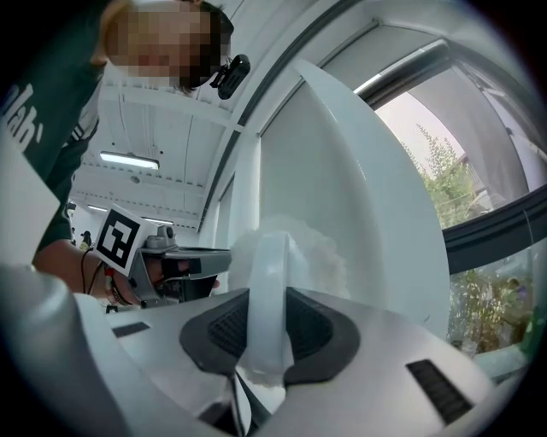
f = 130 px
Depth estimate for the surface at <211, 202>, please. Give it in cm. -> 267.8 cm.
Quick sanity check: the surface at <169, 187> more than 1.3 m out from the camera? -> Yes.
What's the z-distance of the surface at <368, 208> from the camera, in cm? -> 33.9 cm.
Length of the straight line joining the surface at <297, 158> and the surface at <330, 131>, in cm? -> 23.5 cm.
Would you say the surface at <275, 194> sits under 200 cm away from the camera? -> Yes.
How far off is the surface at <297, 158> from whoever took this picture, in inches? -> 27.1 in.
